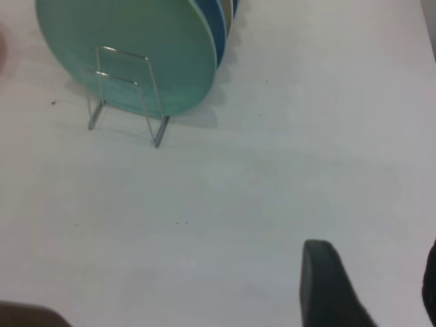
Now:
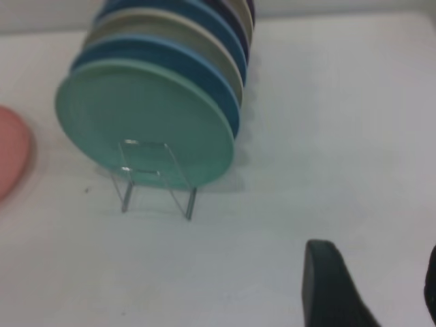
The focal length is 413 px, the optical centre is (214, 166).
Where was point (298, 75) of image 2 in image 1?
[286, 29]
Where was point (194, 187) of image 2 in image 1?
[167, 116]
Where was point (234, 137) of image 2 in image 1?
[217, 64]
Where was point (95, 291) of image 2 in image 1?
[50, 199]
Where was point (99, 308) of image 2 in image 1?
[53, 216]
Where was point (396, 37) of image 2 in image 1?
[385, 11]
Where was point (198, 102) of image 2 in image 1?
[187, 15]
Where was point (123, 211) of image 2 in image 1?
[90, 129]
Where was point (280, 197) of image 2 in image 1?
[251, 139]
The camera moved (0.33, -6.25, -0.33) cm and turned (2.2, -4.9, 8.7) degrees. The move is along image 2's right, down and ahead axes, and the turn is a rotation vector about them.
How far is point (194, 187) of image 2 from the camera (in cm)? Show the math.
In image 1: (167, 116)
Lens distortion: small
Corrected for the turn = (167, 116) rotated by (-2.2, 4.9, -8.7) degrees = (197, 137)
Disparity in y = 137 - 187 = -50 px
Pixels from centre = 137 - 166 = -29 px
Depth = (focal length * move down - pixels from centre * move ahead) / disparity = (413 * (-6.25) - (-29) * (-0.33)) / (-50) = (-2581.25 - 9.57) / (-50) = -2590.82 / (-50) = 51.8 cm
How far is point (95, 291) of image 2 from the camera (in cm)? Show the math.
In image 1: (50, 199)
Lens distortion: small
Corrected for the turn = (50, 199) rotated by (-2.2, 4.9, -8.7) degrees = (97, 235)
Disparity in y = 235 - 291 = -56 px
Pixels from centre = 235 - 166 = 69 px
Depth = (focal length * move down - pixels from centre * move ahead) / disparity = (413 * (-6.25) - 69 * (-0.33)) / (-56) = (-2581.25 - (-22.77)) / (-56) = -2558.48 / (-56) = 45.7 cm
